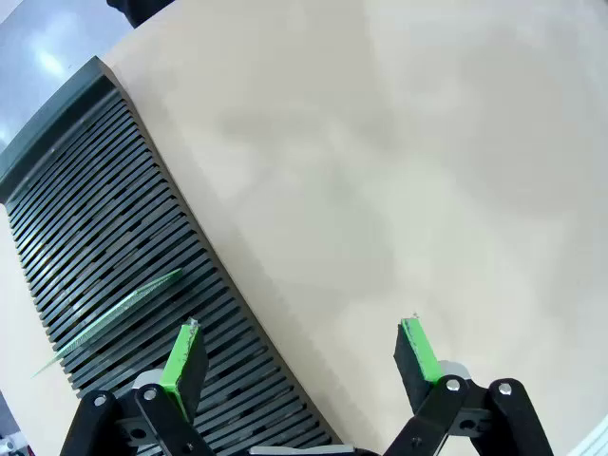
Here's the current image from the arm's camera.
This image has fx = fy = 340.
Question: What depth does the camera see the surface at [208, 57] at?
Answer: Depth: 11.0 in.

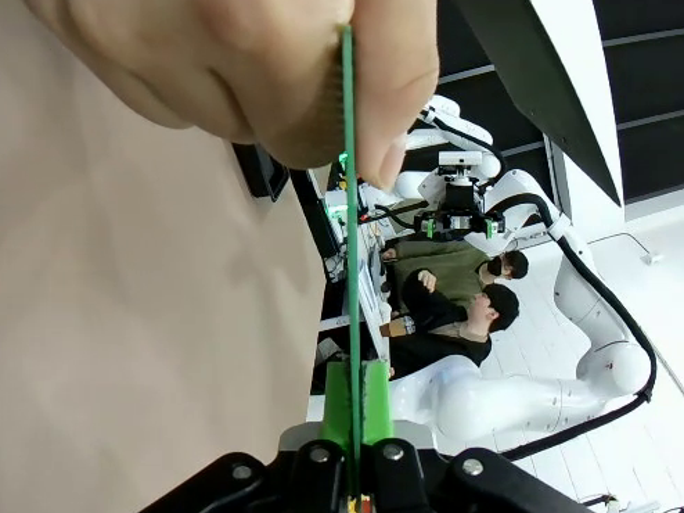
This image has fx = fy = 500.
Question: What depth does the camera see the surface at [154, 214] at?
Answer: Depth: 16.3 in.

